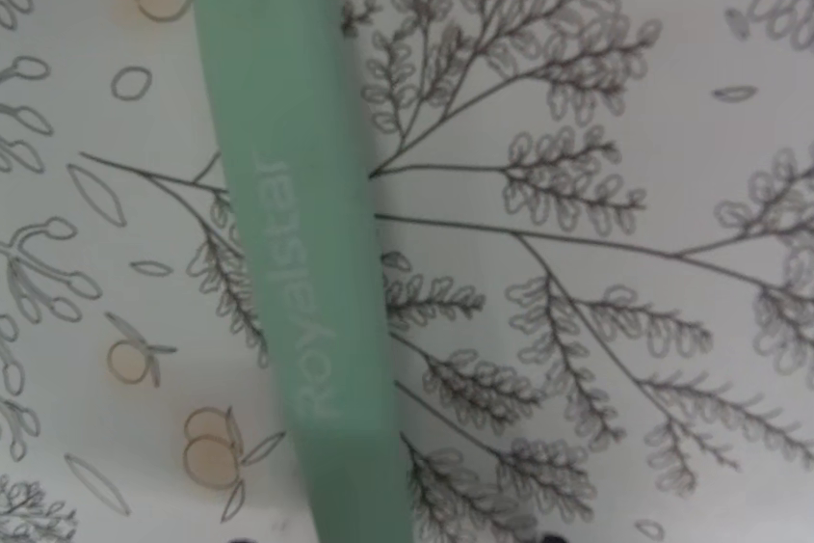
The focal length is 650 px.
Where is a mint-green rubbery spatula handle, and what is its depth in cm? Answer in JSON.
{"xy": [291, 189], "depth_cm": 8.5}
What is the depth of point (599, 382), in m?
0.094
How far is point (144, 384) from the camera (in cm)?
10.5
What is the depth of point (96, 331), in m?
0.105
